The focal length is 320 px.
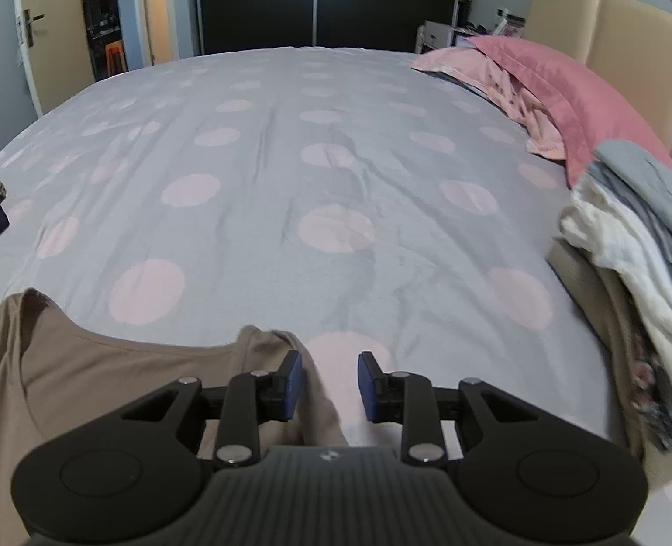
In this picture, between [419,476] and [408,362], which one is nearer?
[419,476]

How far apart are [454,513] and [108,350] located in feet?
0.802

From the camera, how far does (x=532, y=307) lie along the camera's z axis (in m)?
0.254

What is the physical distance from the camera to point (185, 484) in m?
0.044

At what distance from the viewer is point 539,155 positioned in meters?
0.493

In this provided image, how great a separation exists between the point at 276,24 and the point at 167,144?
1.878 meters

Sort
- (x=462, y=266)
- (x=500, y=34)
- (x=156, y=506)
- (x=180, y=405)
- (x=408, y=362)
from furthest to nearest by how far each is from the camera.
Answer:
(x=500, y=34)
(x=462, y=266)
(x=408, y=362)
(x=180, y=405)
(x=156, y=506)

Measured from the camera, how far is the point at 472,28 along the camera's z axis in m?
1.334

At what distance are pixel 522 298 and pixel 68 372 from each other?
0.383 metres

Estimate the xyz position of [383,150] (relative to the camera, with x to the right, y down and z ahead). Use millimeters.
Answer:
(65, -168, 424)

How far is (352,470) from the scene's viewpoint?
51 millimetres

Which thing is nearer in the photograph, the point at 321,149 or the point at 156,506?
the point at 156,506

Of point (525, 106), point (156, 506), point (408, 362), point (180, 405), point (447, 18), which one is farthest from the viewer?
point (447, 18)

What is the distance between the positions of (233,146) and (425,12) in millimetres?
2094

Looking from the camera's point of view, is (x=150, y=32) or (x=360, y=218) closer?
(x=360, y=218)

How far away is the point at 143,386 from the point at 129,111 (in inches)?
26.63

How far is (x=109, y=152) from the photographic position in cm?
42.1

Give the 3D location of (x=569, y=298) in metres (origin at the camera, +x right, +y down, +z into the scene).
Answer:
(0.232, 0.023, 0.264)

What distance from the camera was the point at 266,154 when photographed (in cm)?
40.0

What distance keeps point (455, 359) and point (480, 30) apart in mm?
1936

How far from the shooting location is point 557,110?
18.40 inches

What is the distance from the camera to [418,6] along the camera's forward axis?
5.159 ft

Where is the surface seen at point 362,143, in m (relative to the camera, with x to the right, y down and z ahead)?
(0.038, -0.181, 0.434)
